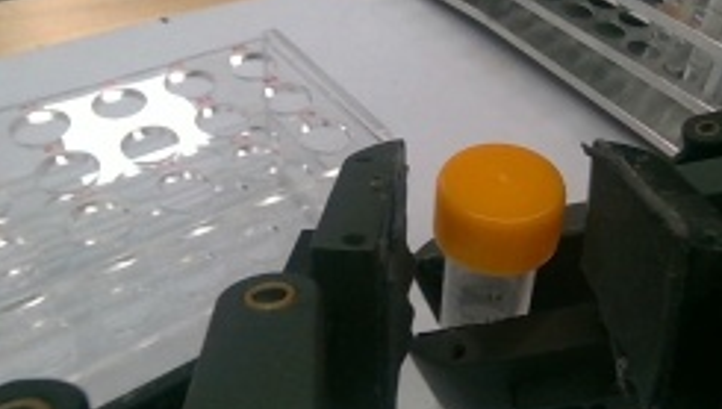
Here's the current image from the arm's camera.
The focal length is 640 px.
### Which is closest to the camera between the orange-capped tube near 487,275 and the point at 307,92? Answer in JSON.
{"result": "orange-capped tube near 487,275"}

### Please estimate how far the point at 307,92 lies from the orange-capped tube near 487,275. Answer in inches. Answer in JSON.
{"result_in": 5.7}

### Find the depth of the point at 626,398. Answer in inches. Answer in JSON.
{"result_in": 4.3}

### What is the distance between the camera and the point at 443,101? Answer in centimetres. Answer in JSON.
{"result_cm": 35.2}

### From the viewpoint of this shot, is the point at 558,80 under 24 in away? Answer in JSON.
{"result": true}

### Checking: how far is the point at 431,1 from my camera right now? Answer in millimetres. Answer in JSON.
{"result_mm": 435}

